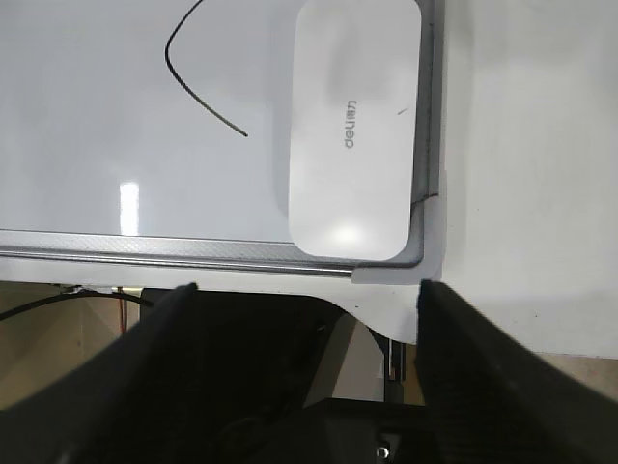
How distant is the eraser near (356, 126) from the point at (171, 312)? Answer in a sentence. -> The actual distance between the point at (171, 312) and the eraser near (356, 126) is close to 152 mm.
How far off is the point at (430, 119) from whoever took this picture? Answer in a sentence. -> The z-distance from the camera to the point at (430, 119) is 252 mm.
How far back from the lens is the eraser near (356, 126)? Answer in a sentence. -> The camera sees the eraser near (356, 126) at a depth of 229 mm.
Which has the larger distance to the camera, the point at (171, 312) or the point at (533, 93)? Answer in a sentence. -> Measured from the camera, the farther of the point at (171, 312) and the point at (533, 93) is the point at (533, 93).
